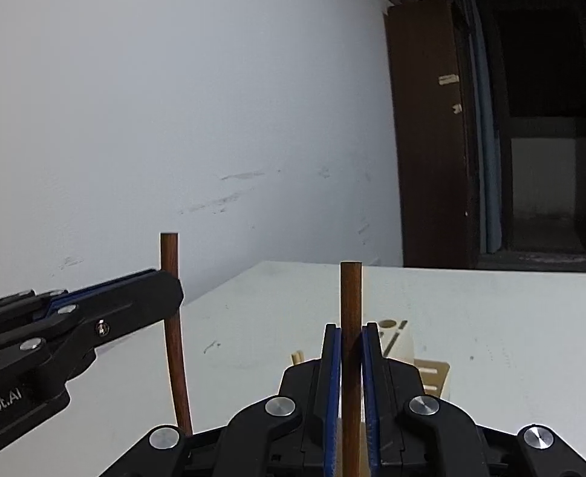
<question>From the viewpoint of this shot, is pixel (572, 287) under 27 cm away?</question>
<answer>no</answer>
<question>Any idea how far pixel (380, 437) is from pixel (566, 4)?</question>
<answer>Roughly 320.4 cm.</answer>
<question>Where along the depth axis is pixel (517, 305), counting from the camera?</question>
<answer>It's roughly 58.4 cm from the lens.</answer>
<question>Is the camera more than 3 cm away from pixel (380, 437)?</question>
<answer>yes</answer>
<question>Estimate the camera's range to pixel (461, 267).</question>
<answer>208.3 cm, roughly.</answer>
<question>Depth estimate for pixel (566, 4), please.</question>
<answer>The camera is 179.7 cm from pixel (566, 4).</answer>
